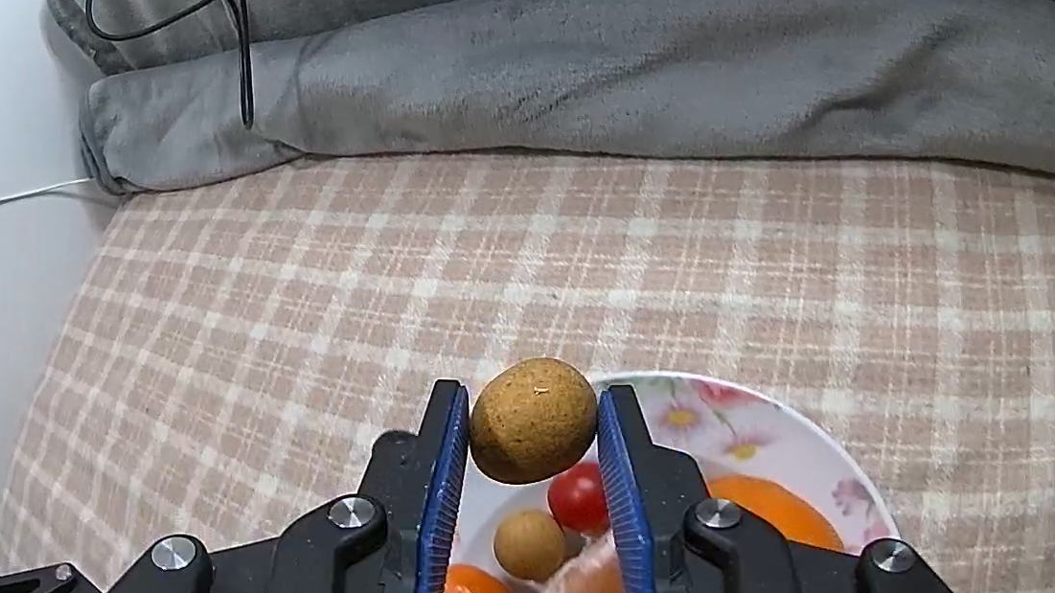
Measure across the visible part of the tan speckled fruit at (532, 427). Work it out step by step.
Physical size ≈ 2.7 cm
Edges: (532, 359), (532, 482)
Apparent size = 482 − 359 = 123 px
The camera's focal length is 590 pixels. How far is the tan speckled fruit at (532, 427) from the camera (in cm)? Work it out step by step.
Distance = focal length × physical size / apparent size = 590 × 2.7 / 123 = 13.0 cm
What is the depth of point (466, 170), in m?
0.325
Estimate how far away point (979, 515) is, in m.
0.152
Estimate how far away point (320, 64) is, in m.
0.320
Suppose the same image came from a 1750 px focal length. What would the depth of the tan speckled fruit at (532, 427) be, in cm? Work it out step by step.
Distance = focal length × physical size / apparent size = 1750 × 2.7 / 123 = 38.4 cm
